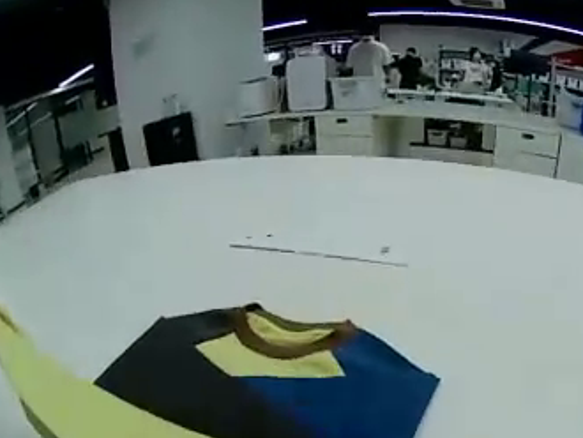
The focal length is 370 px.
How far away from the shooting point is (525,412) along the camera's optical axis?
0.235m

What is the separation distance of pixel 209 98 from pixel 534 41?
5.369 metres

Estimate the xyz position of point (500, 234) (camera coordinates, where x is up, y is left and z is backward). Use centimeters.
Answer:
(-1.1, -34.3, -55.1)

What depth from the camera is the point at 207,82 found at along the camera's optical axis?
2.936 meters

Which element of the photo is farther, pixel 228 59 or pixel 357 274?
pixel 228 59

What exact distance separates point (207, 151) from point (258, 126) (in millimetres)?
479

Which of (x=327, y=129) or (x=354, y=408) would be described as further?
(x=327, y=129)

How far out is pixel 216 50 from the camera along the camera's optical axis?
2.957 m

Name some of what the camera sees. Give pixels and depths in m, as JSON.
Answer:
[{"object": "brown collar", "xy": [287, 332], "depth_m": 0.382}]

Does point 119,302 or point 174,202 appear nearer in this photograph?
point 119,302

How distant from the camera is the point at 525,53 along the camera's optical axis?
4.763m

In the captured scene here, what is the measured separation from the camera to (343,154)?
243.2 centimetres

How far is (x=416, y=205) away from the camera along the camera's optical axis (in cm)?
69.0

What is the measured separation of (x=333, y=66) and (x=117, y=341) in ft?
8.008

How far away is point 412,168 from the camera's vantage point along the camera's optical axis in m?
0.940

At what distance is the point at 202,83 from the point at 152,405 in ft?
9.724

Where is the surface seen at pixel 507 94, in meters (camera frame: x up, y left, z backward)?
(2.109, -3.063, -4.792)

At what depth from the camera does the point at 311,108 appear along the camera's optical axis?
8.153 ft
